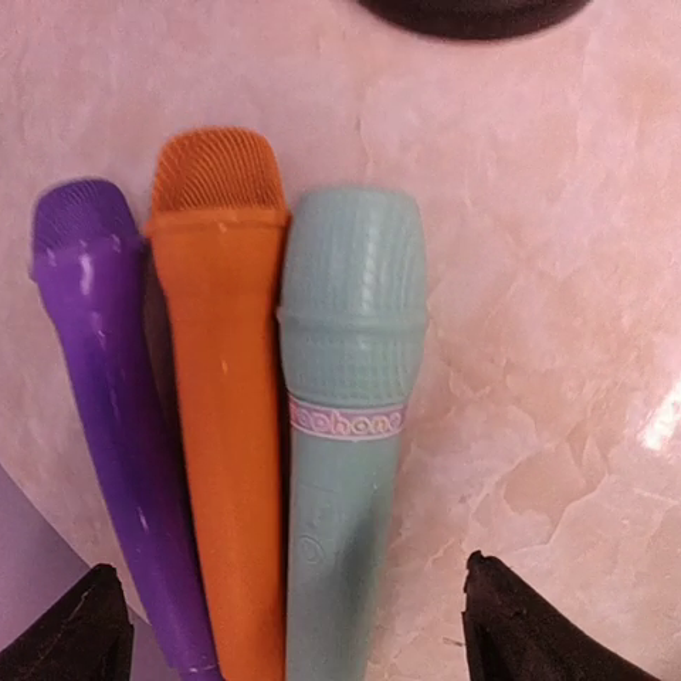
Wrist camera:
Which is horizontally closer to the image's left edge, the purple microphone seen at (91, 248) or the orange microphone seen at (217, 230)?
the purple microphone
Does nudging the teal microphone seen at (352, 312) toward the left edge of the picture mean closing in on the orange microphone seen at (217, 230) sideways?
yes
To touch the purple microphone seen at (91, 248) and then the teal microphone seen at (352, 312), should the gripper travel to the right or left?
right
